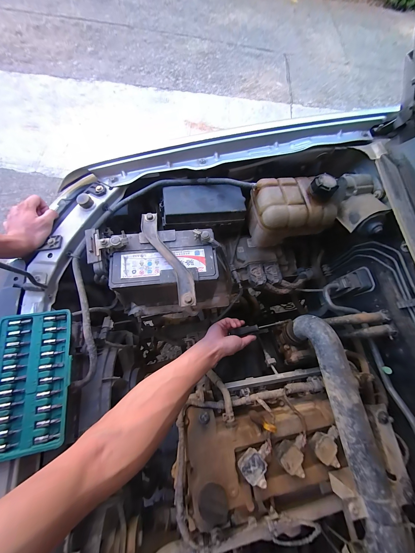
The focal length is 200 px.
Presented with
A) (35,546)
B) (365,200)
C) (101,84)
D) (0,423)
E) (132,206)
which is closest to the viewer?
(35,546)

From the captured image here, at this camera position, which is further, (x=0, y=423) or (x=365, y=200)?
(x=365, y=200)

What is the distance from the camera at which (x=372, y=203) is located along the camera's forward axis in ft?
1.570

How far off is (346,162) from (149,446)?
0.766 meters

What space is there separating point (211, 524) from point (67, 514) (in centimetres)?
32.2

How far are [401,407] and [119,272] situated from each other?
0.718m

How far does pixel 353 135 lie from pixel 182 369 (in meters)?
0.689

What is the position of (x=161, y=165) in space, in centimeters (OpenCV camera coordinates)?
(-11.3, -27.3, 50.3)

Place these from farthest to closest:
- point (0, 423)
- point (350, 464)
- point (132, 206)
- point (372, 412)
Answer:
point (132, 206) > point (372, 412) > point (350, 464) > point (0, 423)

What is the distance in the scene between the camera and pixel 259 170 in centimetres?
55.4

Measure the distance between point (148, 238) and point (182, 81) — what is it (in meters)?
2.565

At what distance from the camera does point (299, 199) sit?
48.9 centimetres

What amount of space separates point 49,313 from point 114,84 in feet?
7.868

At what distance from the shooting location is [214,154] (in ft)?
1.664

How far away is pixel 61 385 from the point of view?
377 millimetres

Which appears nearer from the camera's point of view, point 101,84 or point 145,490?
point 145,490

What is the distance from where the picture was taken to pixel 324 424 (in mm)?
471

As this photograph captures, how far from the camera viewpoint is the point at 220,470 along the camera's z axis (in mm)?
414

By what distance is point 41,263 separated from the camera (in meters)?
0.441

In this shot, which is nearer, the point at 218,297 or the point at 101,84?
the point at 218,297

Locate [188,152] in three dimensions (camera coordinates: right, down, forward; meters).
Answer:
(-0.046, -0.300, 0.495)

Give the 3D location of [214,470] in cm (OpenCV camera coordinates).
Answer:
(1.3, 39.2, 41.3)

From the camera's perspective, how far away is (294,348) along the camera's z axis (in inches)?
22.35
